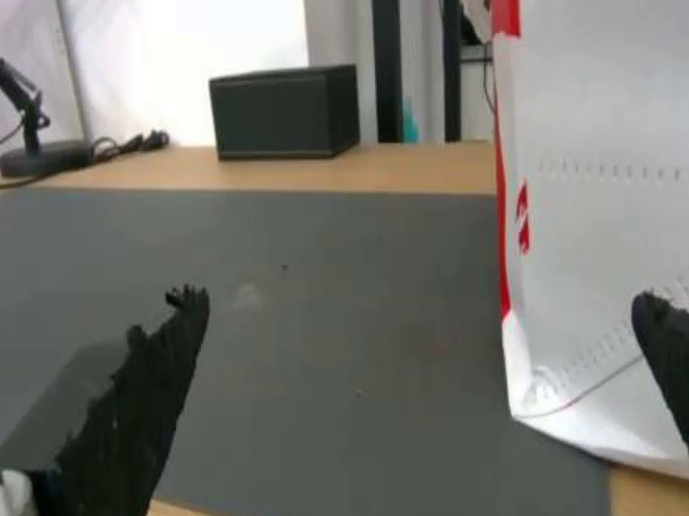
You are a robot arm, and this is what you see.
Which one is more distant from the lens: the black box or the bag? the black box
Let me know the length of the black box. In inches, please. 9.0 in
